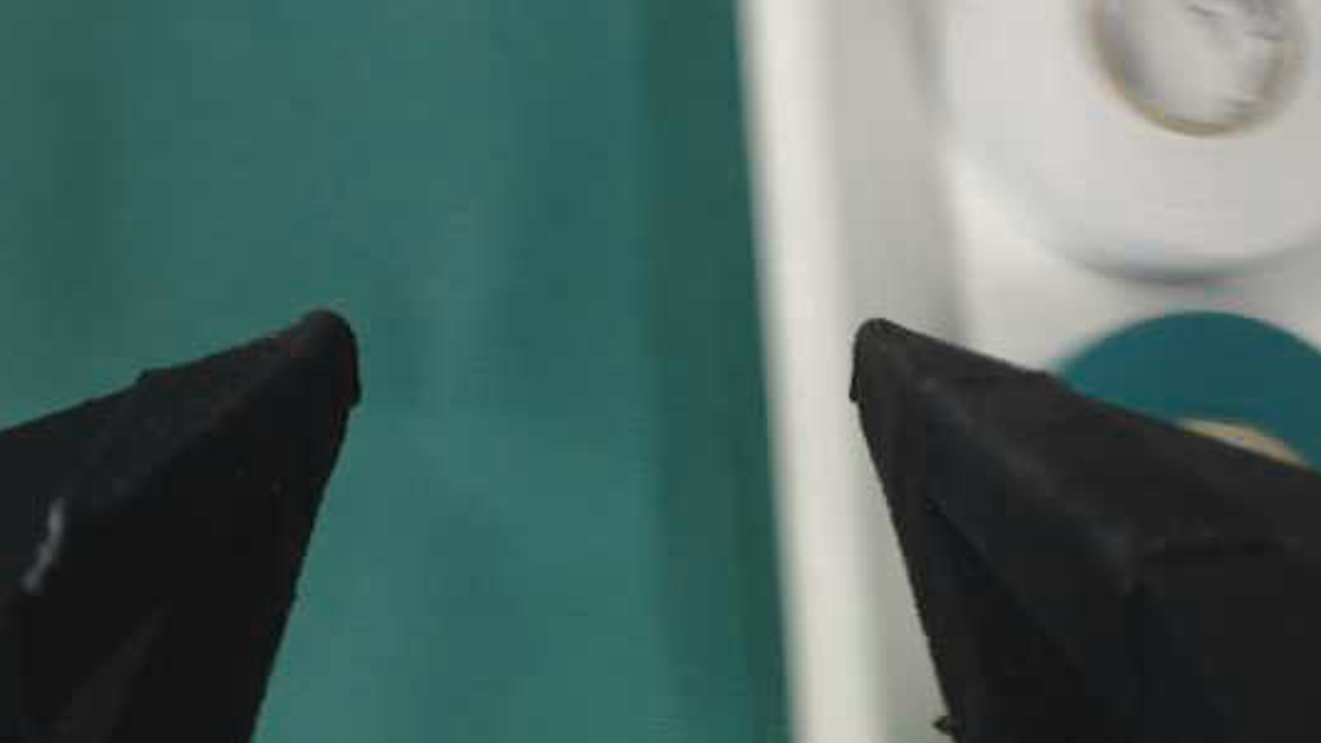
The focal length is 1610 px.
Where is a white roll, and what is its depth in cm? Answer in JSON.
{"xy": [1180, 60], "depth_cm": 27.1}
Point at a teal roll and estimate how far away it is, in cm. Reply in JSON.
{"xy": [1198, 366], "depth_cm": 24.8}
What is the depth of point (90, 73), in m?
0.260
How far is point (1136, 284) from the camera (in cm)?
27.1
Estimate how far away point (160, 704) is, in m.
0.120
